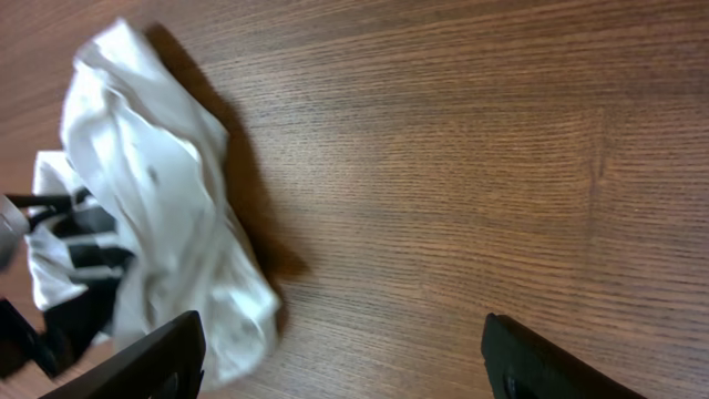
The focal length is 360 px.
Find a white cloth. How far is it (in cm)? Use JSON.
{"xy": [144, 140], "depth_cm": 22.5}
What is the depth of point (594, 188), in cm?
15.5
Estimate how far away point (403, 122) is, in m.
0.188
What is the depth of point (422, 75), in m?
0.180
